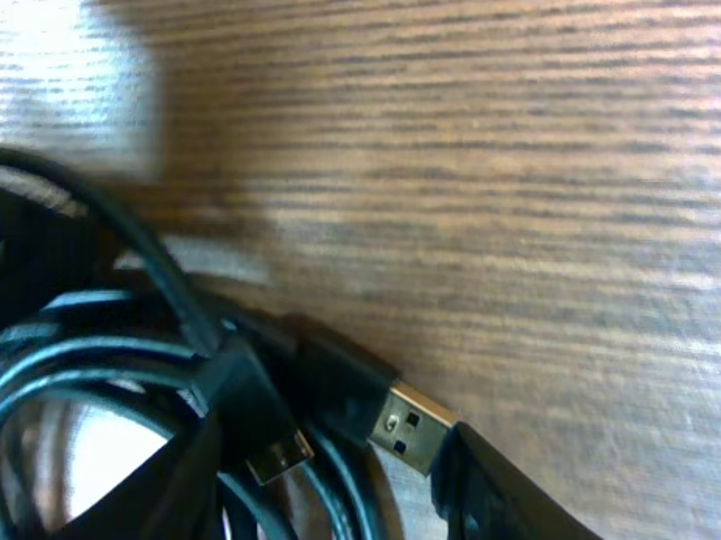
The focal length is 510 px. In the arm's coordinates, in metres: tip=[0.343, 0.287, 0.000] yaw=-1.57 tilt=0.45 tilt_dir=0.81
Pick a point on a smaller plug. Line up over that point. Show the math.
Smaller plug: pixel (281, 456)
Where the gripper would land: (340, 431)
Error right in the picture ≈ -0.009 m
Error up in the picture ≈ -0.003 m
Picture right, in the arm's axes = (cos(yaw), sin(yaw)) = (cos(-1.57), sin(-1.57)) = (0.001, -1.000)
Picture up, in the arm's axes = (-sin(yaw), cos(yaw)) = (1.000, 0.001)
Move = error right × picture right + error up × picture up = -0.009 × (0.001, -1.000) + (-0.003) × (1.000, 0.001) = (-0.003, 0.009) m
Goal = tip + move = (0.343, 0.287) + (-0.003, 0.009) = (0.340, 0.296) m
Length of the move = √((-0.003)² + 0.009²) = 0.009 m
Lined up to begin with (within 0.02 m)? 0.009 < 0.02, so yes
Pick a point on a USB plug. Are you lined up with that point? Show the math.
USB plug: pixel (404, 424)
Where the gripper would land: (340, 431)
Error right in the picture ≈ 0.013 m
Error up in the picture ≈ 0.003 m
Picture right, in the arm's axes = (cos(yaw), sin(yaw)) = (cos(-1.57), sin(-1.57)) = (0.001, -1.000)
Picture up, in the arm's axes = (-sin(yaw), cos(yaw)) = (1.000, 0.001)
Move = error right × picture right + error up × picture up = 0.013 × (0.001, -1.000) + 0.003 × (1.000, 0.001) = (0.003, -0.013) m
Goal = tip + move = (0.343, 0.287) + (0.003, -0.013) = (0.346, 0.274) m
Length of the move = √(0.003² + (-0.013)²) = 0.013 m
Lined up (within 0.02 m)? 0.013 < 0.02, so yes
